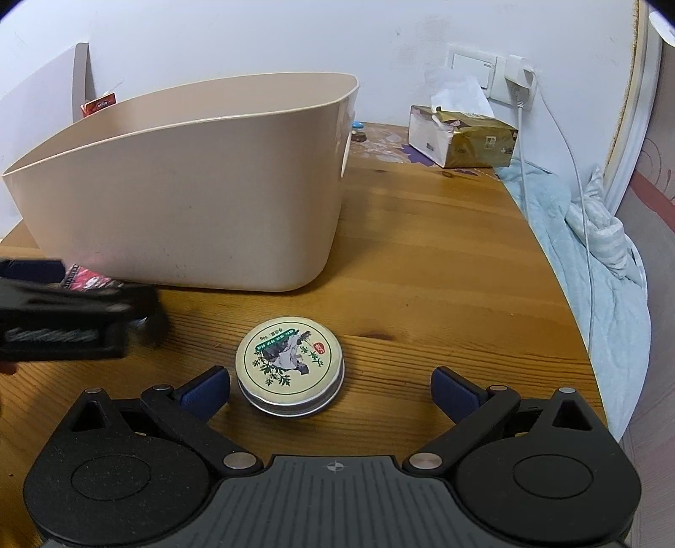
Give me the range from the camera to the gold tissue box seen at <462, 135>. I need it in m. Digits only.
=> 0.34
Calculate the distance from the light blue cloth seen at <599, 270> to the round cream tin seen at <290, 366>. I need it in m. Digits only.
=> 0.47
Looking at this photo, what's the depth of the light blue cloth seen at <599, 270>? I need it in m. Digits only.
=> 0.35
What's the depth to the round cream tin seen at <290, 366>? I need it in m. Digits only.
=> 0.15
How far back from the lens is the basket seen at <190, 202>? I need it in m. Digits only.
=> 0.14
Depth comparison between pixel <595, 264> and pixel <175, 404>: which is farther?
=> pixel <595, 264>
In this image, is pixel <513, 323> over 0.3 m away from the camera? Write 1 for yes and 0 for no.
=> 0
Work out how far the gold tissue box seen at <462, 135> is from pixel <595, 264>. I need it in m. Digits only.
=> 0.28
